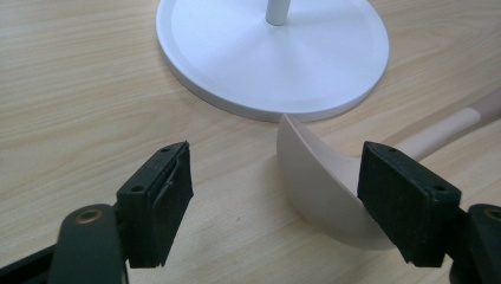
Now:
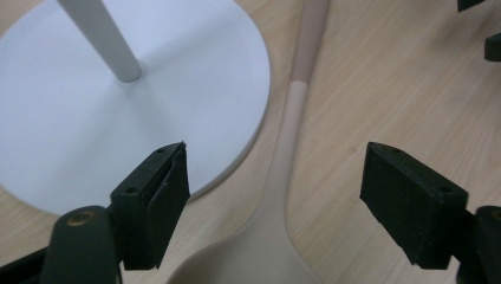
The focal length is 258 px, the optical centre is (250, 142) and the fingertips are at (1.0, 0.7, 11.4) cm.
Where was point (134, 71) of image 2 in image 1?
[281, 19]
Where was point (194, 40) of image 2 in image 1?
[331, 17]
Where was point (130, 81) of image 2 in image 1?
[275, 25]
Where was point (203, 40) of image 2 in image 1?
[339, 19]
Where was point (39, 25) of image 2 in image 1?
out of view
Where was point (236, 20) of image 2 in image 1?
[368, 16]
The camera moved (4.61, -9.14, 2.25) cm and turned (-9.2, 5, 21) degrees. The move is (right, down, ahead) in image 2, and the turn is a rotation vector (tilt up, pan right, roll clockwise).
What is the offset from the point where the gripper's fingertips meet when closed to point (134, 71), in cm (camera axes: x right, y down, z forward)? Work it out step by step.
In image 1: (281, 19)
Lens distortion: small
With the camera's turn undone = (281, 19) rotated by (9.2, -5, -21) degrees = (202, -35)
Parallax in y = -35 - 71 = -106 px
Pixels from centre = -35 - 142 = -177 px
Depth = (focal length · move down - pixels from centre · move ahead) / parallax = (258 · (-9.14) - (-177) · 2.25) / (-106) = (-2358.12 - (-398.25)) / (-106) = -1959.87 / (-106) = 18.5 cm
Right of the camera = (x - centre x) · depth / focal length = (134 - 250) · 18.5 / 258 = -8.3 cm
Down from the camera = (y - centre y) · depth / focal length = (71 - 142) · 18.5 / 258 = -5.1 cm
Offset = (right, down, depth) - fingertips = (-8.3, -5.1, 18.5) - (1.0, 0.7, 11.4) = (-9.3, -5.8, 7.1) cm
Would closing now pinch that exact spot? no
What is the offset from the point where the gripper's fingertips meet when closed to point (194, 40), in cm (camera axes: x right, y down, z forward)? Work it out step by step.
In image 1: (331, 17)
Lens distortion: small
With the camera's turn undone = (331, 17) rotated by (9.2, -5, -21) degrees = (252, -55)
Parallax in y = -55 - 40 = -95 px
Pixels from centre = -55 - 142 = -197 px
Depth = (focal length · move down - pixels from centre · move ahead) / parallax = (258 · (-9.14) - (-197) · 2.25) / (-95) = (-2358.12 - (-443.25)) / (-95) = -1914.87 / (-95) = 20.2 cm
Right of the camera = (x - centre x) · depth / focal length = (194 - 250) · 20.2 / 258 = -4.4 cm
Down from the camera = (y - centre y) · depth / focal length = (40 - 142) · 20.2 / 258 = -8.0 cm
Offset = (right, down, depth) - fingertips = (-4.4, -8.0, 20.2) - (1.0, 0.7, 11.4) = (-5.4, -8.7, 8.8) cm
Would closing now pinch that exact spot? no
